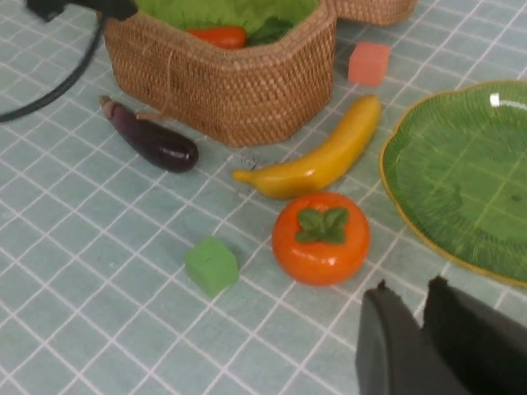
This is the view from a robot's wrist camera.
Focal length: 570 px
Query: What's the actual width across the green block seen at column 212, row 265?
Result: 4.6 centimeters.
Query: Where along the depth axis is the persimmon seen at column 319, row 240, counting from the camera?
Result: 47.3 centimeters.
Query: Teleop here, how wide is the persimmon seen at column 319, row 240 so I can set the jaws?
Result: 8.2 centimeters.
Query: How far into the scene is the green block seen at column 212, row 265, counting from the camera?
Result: 50.3 centimeters.
